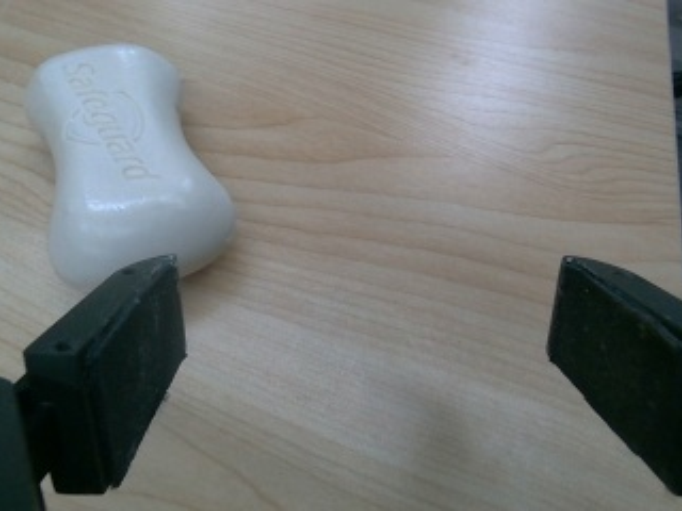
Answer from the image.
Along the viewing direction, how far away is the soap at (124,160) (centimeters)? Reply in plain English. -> Seen from the camera, the soap at (124,160) lies at a depth of 12.5 centimeters.
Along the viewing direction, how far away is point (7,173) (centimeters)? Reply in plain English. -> Seen from the camera, point (7,173) lies at a depth of 15.6 centimeters.
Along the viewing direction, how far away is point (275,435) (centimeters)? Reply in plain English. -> Seen from the camera, point (275,435) lies at a depth of 12.1 centimeters.
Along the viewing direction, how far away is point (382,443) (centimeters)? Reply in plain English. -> Seen from the camera, point (382,443) lies at a depth of 12.2 centimeters.
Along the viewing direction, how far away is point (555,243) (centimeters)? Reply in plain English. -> Seen from the camera, point (555,243) lies at a depth of 16.0 centimeters.
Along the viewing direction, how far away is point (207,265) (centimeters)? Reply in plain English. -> Seen from the camera, point (207,265) lies at a depth of 14.5 centimeters.
